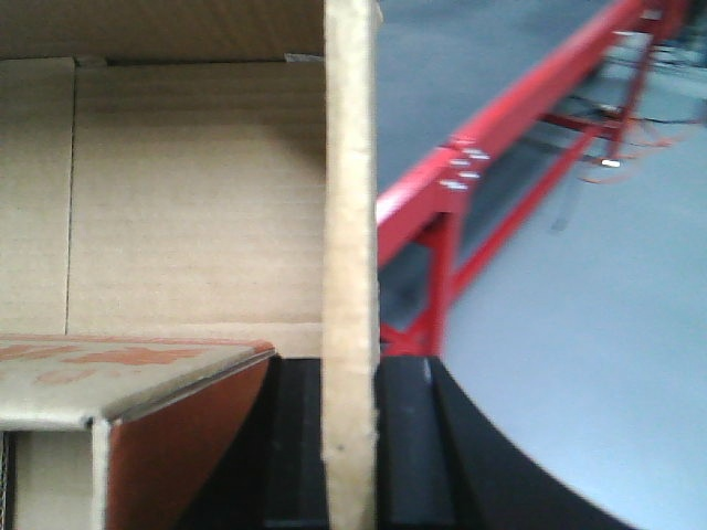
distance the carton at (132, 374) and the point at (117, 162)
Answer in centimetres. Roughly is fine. That's roughly 15 cm.
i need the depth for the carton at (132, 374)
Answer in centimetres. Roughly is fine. Roughly 16 cm from the viewpoint.
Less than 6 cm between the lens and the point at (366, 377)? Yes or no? no
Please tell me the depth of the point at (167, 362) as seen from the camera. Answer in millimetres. Close to 177 mm.
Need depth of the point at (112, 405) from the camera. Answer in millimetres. Maybe 124 mm.
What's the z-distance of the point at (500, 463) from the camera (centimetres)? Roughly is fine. The point at (500, 463) sits about 7 cm away.
